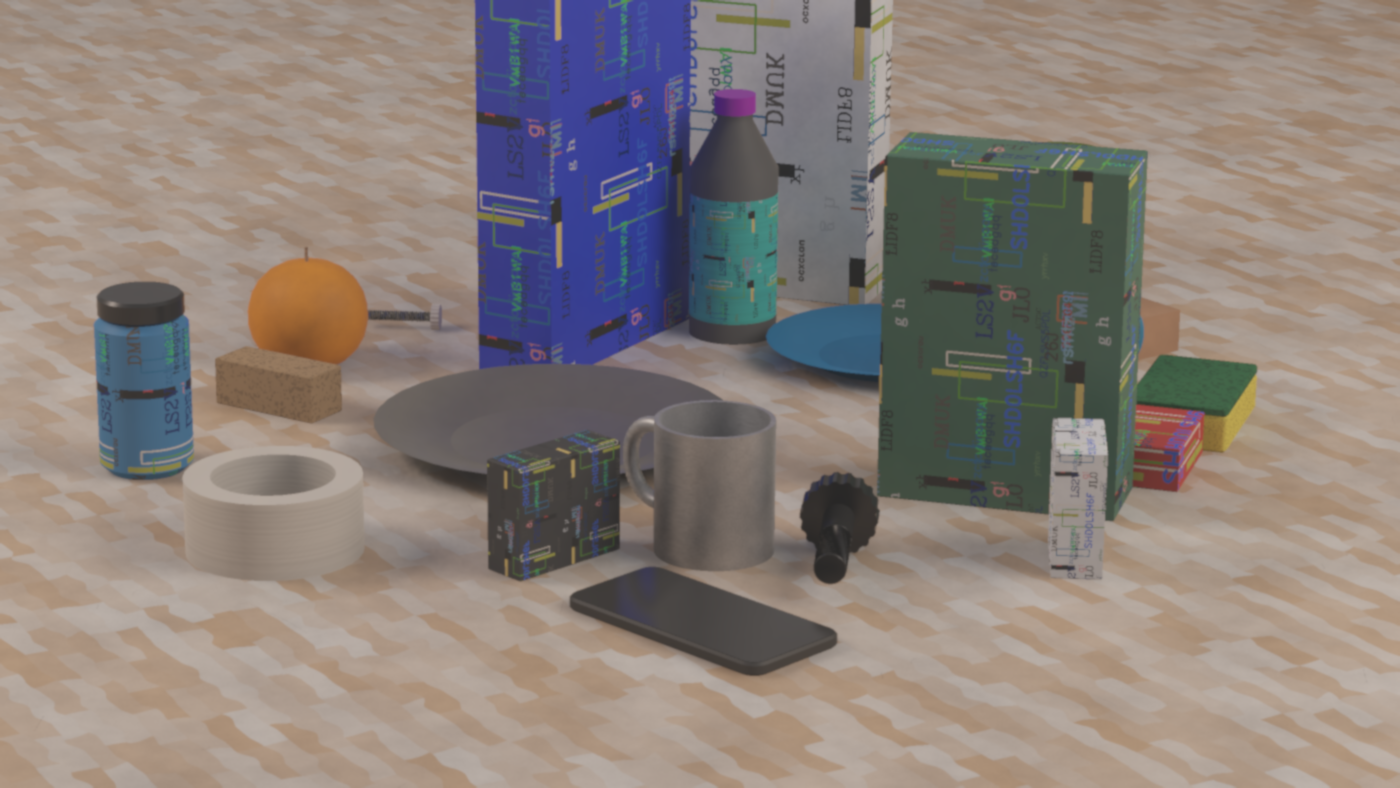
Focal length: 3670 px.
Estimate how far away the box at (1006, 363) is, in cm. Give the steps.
Physical size: about 23.2 cm
Edges: (1000, 509), (1017, 140)
Apparent size = sqrt((1017 - 1000)^2 + (509 - 140)^2) = 369 px
Depth = focal length * physical size / apparent size = 3670 * 23.2 / 369 = 230.7 cm
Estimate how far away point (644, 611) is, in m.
2.116
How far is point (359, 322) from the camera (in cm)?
255.1
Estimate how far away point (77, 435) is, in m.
2.434
